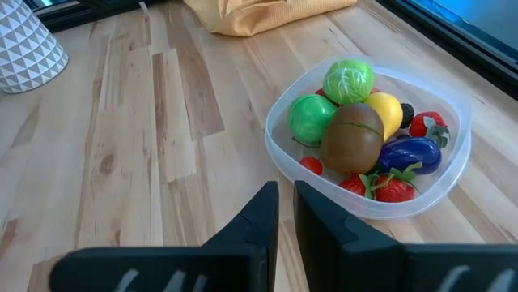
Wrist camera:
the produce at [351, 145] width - 4.8 centimeters.
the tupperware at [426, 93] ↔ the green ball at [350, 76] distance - 9.8 centimeters.
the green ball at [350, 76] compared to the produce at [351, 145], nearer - The produce.
